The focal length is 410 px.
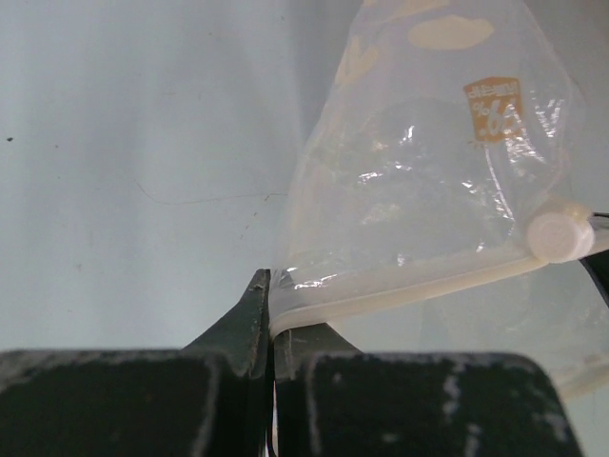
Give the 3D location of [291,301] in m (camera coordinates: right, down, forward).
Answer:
(-0.004, 0.020, 0.114)

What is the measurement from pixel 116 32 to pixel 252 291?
0.415 m

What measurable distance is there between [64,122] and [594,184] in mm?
535

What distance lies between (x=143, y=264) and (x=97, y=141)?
0.452ft

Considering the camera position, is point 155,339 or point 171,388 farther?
point 155,339

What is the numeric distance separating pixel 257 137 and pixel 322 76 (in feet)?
0.294

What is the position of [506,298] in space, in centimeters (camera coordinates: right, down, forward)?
(19.3, 6.7, 40.3)

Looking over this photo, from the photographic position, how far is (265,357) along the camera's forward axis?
0.080 m

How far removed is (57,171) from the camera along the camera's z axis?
0.411 m

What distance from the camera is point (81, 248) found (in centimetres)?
40.7

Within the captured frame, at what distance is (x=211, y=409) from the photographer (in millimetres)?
35

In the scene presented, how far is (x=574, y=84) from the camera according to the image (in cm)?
40.8

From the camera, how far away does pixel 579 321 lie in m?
0.417

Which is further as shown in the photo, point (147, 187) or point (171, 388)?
point (147, 187)

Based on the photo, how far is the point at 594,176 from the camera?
0.408 meters

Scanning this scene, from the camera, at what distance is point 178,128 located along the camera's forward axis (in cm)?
41.3
